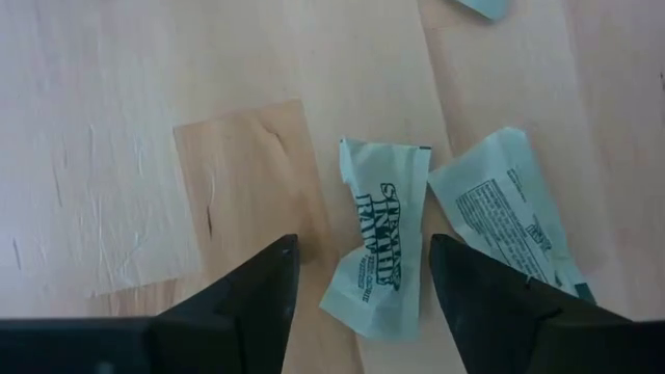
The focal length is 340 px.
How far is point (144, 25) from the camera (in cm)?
10.7
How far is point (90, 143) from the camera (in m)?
0.108
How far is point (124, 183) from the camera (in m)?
0.108
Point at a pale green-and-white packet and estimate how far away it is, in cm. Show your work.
Location: (370, 300)
Opposite edges: (367, 336), (385, 143)
Apparent size = sqrt((385 - 367)^2 + (336 - 143)^2) = 194 px
Physical size ≈ 6.1 cm
Distance from the camera = focal length * physical size / apparent size = 340 * 6.1 / 194 = 10.7 cm
